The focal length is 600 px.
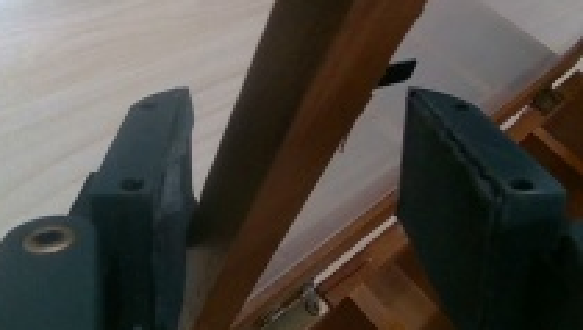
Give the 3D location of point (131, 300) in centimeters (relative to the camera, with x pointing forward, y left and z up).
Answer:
(7.4, 2.0, -1.6)

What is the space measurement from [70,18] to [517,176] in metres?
0.25

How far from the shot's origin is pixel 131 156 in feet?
0.26

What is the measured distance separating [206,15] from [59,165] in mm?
124

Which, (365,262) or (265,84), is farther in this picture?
(365,262)

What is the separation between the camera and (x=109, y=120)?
24.8cm

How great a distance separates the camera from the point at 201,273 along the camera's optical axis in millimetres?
92

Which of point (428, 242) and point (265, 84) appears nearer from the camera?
point (265, 84)

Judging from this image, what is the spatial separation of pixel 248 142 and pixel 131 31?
8.96 inches

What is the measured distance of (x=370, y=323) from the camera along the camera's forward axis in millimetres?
179

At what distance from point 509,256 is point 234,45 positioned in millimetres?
246

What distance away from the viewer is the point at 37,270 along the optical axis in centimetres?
6.2

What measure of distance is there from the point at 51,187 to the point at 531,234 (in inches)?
7.40

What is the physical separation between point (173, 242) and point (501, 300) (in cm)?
4.2

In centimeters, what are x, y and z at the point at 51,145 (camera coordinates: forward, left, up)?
(23.1, 9.5, 0.7)

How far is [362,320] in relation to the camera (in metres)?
0.18

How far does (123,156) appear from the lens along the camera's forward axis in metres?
0.08

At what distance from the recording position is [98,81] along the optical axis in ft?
0.84

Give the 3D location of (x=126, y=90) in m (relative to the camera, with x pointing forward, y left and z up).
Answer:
(0.260, 0.073, 0.033)

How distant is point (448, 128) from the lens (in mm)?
87

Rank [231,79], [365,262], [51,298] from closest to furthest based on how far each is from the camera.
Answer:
1. [51,298]
2. [365,262]
3. [231,79]

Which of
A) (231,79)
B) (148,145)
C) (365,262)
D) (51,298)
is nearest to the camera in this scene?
(51,298)

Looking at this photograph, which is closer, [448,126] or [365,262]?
[448,126]
